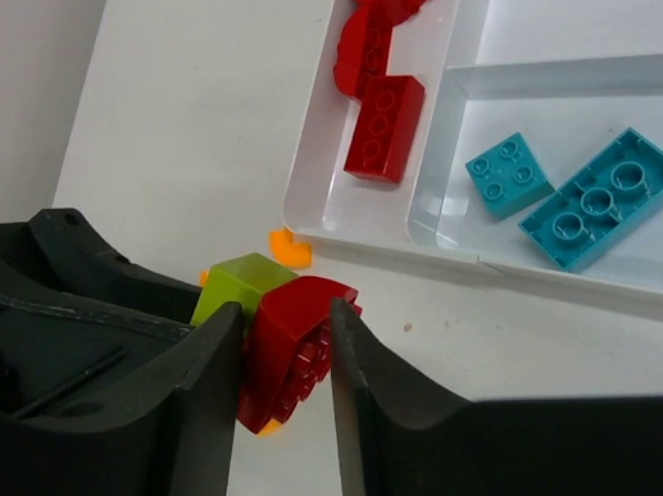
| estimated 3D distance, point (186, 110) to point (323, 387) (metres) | 0.304 |
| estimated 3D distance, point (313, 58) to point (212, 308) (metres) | 0.295 |
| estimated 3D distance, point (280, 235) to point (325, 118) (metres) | 0.090 |
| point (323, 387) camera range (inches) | 13.0 |
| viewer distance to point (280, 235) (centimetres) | 36.9 |
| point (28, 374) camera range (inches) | 6.3 |
